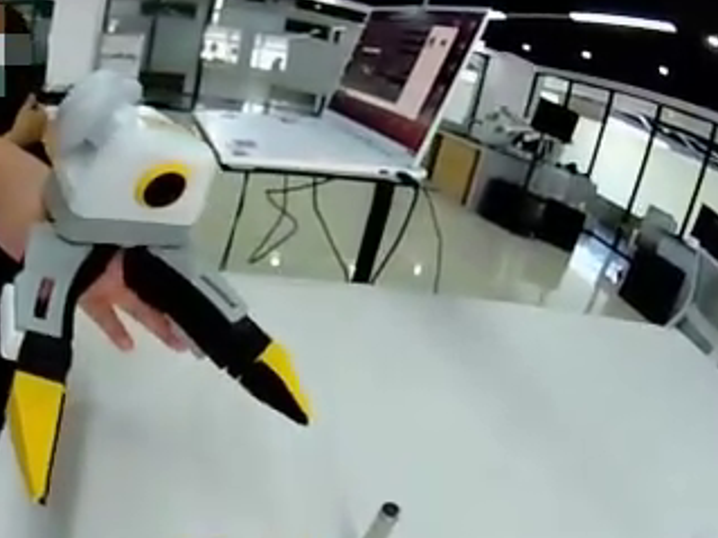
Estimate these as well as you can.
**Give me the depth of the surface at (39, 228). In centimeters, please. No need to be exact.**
20 centimeters

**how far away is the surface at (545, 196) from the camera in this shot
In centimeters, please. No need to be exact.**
485 centimeters

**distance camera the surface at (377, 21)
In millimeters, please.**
785 millimeters

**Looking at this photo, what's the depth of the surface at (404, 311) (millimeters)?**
588 millimeters

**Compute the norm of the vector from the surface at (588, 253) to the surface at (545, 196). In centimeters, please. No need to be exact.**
80 centimeters

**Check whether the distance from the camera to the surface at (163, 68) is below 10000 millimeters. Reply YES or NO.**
YES

